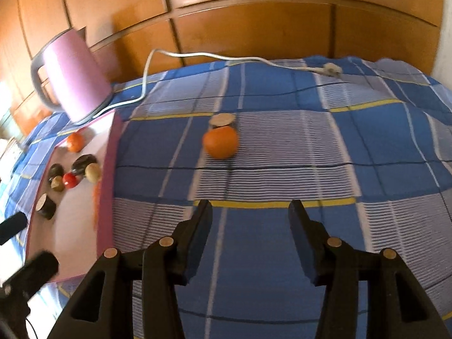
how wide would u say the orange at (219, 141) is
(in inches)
Best guess: 1.6 in.
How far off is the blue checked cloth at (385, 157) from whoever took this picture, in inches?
The blue checked cloth at (385, 157) sits about 8.1 in away.
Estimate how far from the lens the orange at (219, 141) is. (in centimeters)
About 21.3 cm.
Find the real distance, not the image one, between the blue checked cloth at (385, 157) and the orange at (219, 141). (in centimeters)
They're about 20.6 cm apart.
